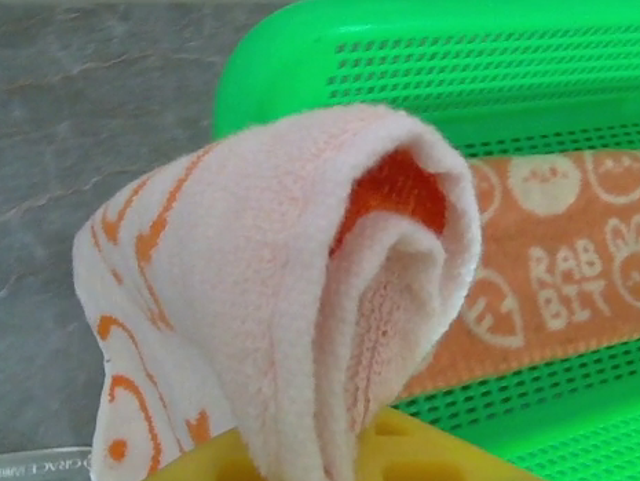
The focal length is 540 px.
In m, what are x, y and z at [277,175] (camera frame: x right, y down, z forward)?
(-0.006, -0.008, 0.070)

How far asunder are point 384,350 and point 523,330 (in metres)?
0.26

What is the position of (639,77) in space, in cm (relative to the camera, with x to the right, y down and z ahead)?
(21.9, -11.2, 35.7)

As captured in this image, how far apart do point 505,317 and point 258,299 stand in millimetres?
273

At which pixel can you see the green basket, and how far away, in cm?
(443, 17), 26.1 cm

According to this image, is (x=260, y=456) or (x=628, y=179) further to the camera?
(x=628, y=179)

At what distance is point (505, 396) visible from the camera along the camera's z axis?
0.32 metres

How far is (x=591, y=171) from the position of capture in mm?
340

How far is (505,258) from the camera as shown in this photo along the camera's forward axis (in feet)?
1.04

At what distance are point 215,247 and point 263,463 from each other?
0.03 metres

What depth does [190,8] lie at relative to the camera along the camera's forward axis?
0.34 m

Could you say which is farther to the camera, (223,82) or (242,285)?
(223,82)

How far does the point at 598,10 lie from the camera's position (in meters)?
0.28

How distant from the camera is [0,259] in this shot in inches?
11.11

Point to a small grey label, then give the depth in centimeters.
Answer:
[37, 466], 26.6 centimeters

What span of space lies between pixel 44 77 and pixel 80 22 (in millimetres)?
41

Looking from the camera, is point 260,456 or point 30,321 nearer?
point 260,456

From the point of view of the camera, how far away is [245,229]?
0.227 feet

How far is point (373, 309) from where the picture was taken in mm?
76

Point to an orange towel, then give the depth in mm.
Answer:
(581, 274), 327 mm

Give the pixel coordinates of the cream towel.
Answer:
(293,274)
